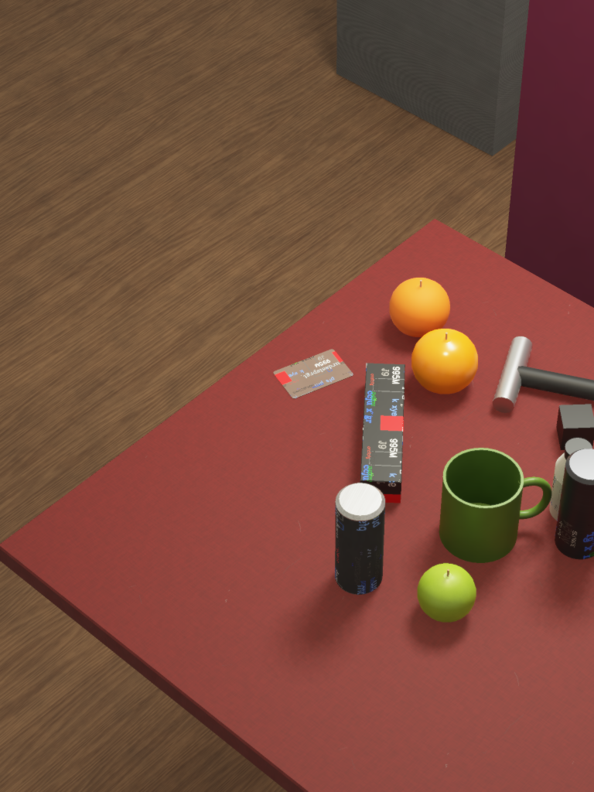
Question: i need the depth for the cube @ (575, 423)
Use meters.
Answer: The cube @ (575, 423) sits about 2.10 meters away.

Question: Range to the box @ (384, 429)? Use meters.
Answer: Close to 2.10 meters.

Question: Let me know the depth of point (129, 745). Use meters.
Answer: 2.79 meters or so.

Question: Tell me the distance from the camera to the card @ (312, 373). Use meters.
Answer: I'd estimate 2.22 meters.

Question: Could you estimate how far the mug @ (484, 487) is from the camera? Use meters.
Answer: About 2.04 meters from the camera.

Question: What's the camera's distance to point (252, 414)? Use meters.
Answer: The depth is 2.17 meters.

